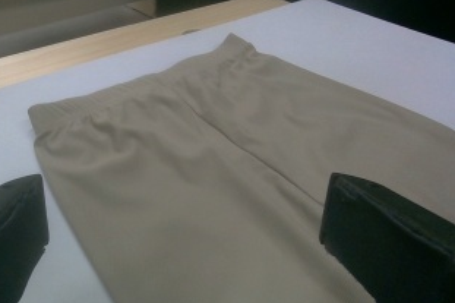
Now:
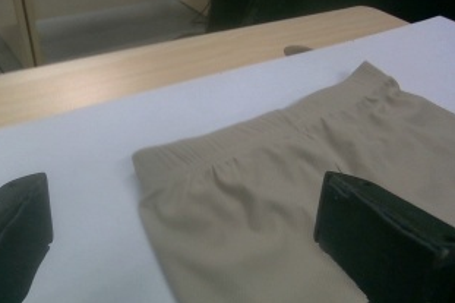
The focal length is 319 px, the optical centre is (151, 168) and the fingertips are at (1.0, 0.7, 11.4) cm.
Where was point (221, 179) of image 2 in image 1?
[95, 121]
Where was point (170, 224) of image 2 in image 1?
[56, 154]
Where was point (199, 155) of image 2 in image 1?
[80, 107]
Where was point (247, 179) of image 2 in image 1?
[116, 119]
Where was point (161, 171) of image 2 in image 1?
[49, 120]
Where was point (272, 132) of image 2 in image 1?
[142, 88]
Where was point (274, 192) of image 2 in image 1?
[134, 125]
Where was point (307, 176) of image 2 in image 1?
[164, 115]
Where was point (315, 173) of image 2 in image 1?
[170, 112]
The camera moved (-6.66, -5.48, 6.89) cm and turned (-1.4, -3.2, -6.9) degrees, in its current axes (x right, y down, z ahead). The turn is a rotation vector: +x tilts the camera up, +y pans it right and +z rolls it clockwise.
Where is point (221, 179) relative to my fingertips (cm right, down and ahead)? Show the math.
In image 1: (95, 121)
Lens distortion: small
Corrected for the turn = (95, 121) rotated by (1.4, 3.2, 6.9) degrees = (119, 108)
Parallax in x = 119 - 221 = -102 px
Pixels from centre = 119 - 151 = -32 px
Depth = (focal length * move right - pixels from centre * move ahead) / parallax = (319 * (-6.66) - (-32) * 6.89) / (-102) = (-2124.54 - (-220.48)) / (-102) = -1904.06 / (-102) = 18.7 cm
Right of the camera = (x - centre x) * depth / focal length = (221 - 151) * 18.7 / 319 = 4.1 cm
Down from the camera = (y - centre y) * depth / focal length = (179 - 168) * 18.7 / 319 = 0.6 cm
From the fingertips = (right, down, depth) - fingertips = (4.1, 0.6, 18.7) - (1.0, 0.7, 11.4) = (3.1, -0.1, 7.3) cm
Would closing now pinch that exact spot? no
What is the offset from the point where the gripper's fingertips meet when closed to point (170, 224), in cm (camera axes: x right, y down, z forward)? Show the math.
In image 1: (56, 154)
Lens distortion: small
Corrected for the turn = (56, 154) rotated by (1.4, 3.2, 6.9) degrees = (78, 136)
Parallax in x = 78 - 170 = -92 px
Pixels from centre = 78 - 151 = -73 px
Depth = (focal length * move right - pixels from centre * move ahead) / parallax = (319 * (-6.66) - (-73) * 6.89) / (-92) = (-2124.54 - (-502.97)) / (-92) = -1621.57 / (-92) = 17.6 cm
Right of the camera = (x - centre x) * depth / focal length = (170 - 151) * 17.6 / 319 = 1.0 cm
Down from the camera = (y - centre y) * depth / focal length = (224 - 168) * 17.6 / 319 = 3.1 cm
From the fingertips = (right, down, depth) - fingertips = (1.0, 3.1, 17.6) - (1.0, 0.7, 11.4) = (0.0, 2.4, 6.2) cm
Would closing now pinch that exact spot? no
